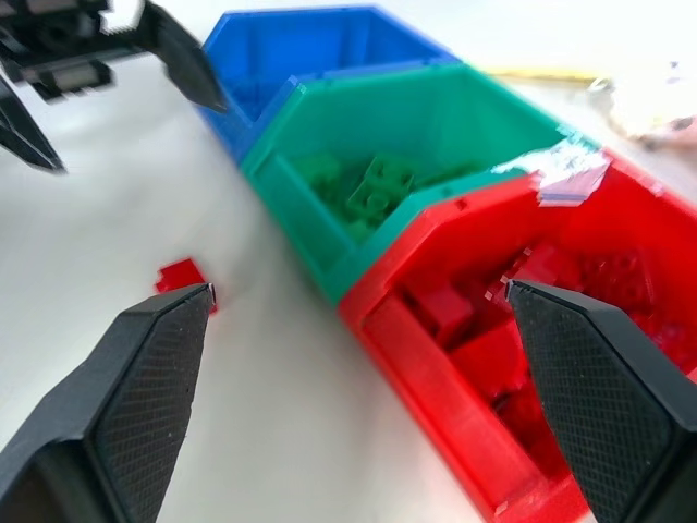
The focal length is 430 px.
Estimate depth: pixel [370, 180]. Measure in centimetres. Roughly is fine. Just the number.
28
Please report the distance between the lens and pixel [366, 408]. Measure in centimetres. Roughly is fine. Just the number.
20
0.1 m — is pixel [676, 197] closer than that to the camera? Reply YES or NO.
NO.
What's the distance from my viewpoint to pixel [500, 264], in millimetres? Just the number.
238
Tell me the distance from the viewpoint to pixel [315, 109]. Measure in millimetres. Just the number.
253
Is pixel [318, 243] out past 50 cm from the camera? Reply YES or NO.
NO.
